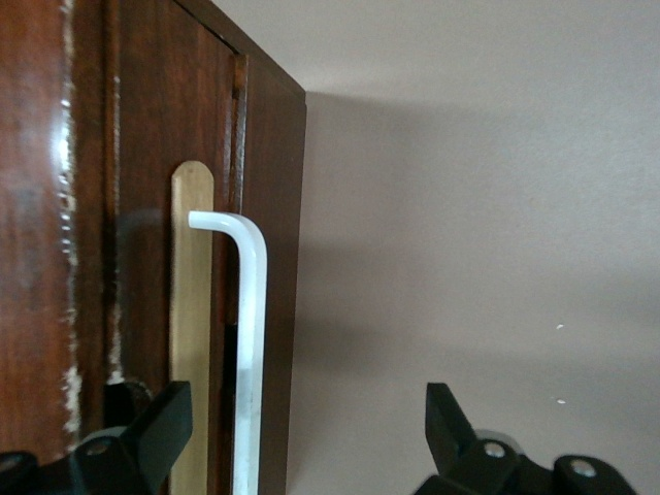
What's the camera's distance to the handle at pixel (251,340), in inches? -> 6.6 inches
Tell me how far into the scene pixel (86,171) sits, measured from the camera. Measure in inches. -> 4.7 inches
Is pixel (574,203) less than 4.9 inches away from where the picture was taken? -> No
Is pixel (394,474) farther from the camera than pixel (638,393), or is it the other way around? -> Pixel (394,474)
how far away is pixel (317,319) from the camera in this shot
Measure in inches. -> 12.7 inches
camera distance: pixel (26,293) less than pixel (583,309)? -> Yes
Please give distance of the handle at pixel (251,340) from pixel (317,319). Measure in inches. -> 6.2 inches
